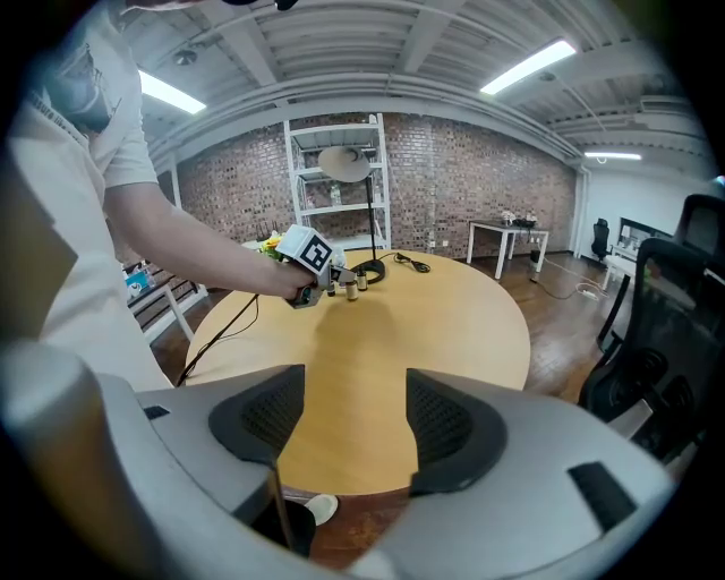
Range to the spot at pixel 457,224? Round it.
approximately 250 cm

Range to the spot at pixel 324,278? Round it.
approximately 34 cm

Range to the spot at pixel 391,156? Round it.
approximately 206 cm

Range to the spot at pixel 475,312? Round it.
approximately 37 cm

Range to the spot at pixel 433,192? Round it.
approximately 228 cm

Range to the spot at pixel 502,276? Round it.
approximately 214 cm

